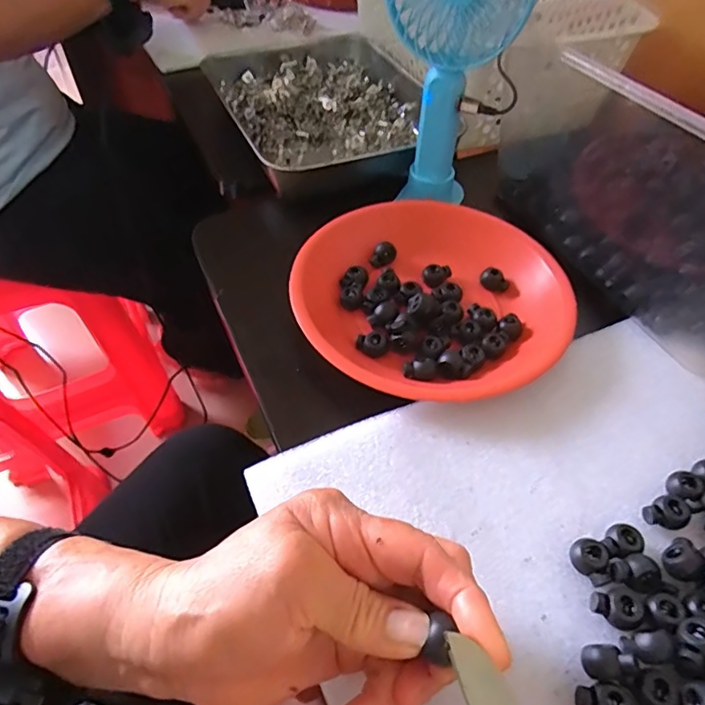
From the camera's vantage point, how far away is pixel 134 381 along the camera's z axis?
1.03 metres

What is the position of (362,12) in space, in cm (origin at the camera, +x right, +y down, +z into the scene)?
(1.2, -42.3, 66.1)

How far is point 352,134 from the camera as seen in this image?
0.54 m

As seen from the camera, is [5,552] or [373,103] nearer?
[5,552]

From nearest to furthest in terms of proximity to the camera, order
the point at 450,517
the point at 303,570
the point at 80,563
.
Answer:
the point at 303,570 < the point at 80,563 < the point at 450,517

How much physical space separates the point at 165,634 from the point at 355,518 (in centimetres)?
8.3

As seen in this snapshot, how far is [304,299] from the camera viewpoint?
36.8cm

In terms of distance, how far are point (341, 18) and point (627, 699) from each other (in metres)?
0.76

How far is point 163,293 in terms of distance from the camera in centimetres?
83.8

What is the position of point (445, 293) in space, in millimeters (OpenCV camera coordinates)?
(68, -44, 391)

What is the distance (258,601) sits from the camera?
19.0 cm

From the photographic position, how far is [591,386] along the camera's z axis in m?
0.34

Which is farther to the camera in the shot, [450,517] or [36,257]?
[36,257]

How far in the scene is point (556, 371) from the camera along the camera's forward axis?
0.35m

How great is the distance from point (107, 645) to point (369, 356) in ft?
0.72

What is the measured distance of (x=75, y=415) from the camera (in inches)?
39.94

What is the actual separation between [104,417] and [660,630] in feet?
3.32

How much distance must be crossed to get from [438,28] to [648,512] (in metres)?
0.34

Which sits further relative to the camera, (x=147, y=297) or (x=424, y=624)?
(x=147, y=297)

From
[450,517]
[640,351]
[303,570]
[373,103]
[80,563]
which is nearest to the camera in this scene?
[303,570]

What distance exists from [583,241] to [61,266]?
2.268ft

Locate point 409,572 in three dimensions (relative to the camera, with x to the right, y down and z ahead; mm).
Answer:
(22, 86, 208)

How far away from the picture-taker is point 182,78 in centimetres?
64.0
